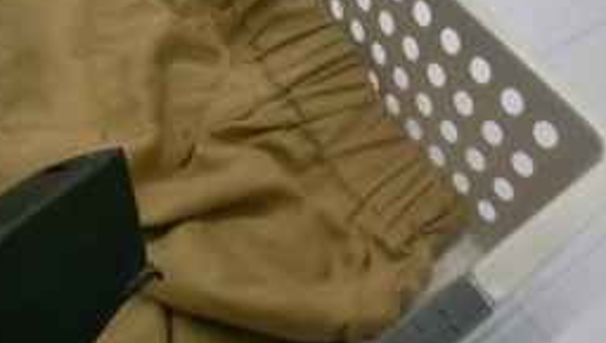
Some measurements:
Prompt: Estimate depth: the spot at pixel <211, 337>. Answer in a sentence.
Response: The camera sees the spot at pixel <211, 337> at a depth of 15.7 centimeters.

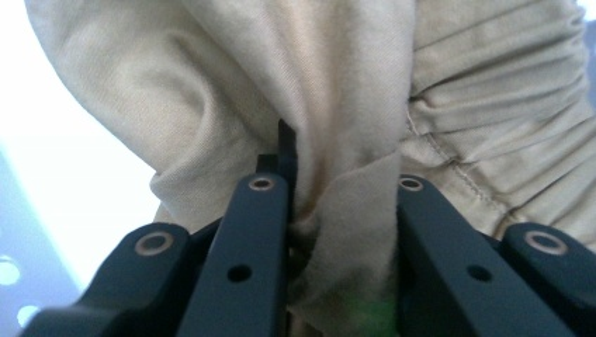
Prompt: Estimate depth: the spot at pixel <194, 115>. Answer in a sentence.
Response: The camera sees the spot at pixel <194, 115> at a depth of 9.8 centimeters.

